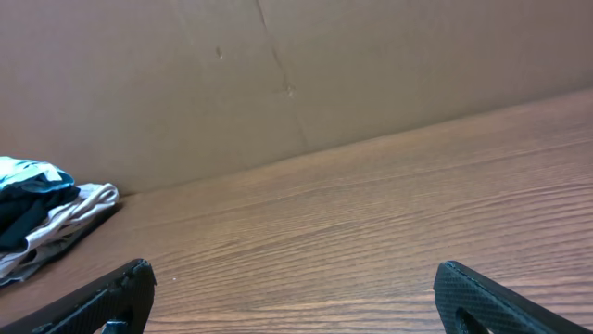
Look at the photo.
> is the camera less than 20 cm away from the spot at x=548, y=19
No
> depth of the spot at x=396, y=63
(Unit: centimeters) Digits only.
54.8
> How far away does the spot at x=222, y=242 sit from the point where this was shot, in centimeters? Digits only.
45.4
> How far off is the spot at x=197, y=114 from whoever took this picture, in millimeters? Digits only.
629
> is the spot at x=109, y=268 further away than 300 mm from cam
Yes
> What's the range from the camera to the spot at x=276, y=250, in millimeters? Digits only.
398
